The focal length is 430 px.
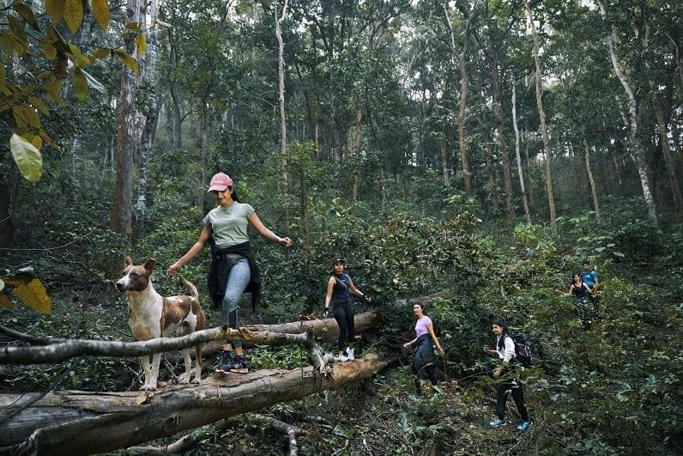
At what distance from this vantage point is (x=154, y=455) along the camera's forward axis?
4.25m

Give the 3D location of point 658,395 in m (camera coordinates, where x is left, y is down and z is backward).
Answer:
(-4.18, 2.21, -5.71)

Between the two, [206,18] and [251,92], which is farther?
[251,92]

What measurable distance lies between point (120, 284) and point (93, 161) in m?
24.3

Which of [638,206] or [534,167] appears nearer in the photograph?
[638,206]

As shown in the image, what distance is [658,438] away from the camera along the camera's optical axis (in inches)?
210

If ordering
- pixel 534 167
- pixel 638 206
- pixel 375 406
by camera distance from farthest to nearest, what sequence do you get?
1. pixel 534 167
2. pixel 638 206
3. pixel 375 406

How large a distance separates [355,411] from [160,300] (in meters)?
3.65

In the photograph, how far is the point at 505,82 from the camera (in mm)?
31656

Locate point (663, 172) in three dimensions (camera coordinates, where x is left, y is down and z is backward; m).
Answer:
(-21.72, -3.76, -29.19)

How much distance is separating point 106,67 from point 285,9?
944cm

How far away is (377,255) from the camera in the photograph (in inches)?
373

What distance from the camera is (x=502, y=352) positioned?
22.3ft

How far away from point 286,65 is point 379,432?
25.1m

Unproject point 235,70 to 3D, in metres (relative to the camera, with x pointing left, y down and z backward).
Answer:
(4.36, -6.46, -17.81)

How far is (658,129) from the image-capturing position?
22.1m

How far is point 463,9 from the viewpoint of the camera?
23.4 meters

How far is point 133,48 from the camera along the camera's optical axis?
10109mm

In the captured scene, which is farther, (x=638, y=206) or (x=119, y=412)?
(x=638, y=206)

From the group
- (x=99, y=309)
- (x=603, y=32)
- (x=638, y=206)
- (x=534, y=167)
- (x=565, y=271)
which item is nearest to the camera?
(x=99, y=309)

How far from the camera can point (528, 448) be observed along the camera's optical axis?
17.2ft

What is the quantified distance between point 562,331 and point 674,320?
216 centimetres

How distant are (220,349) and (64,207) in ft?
26.7
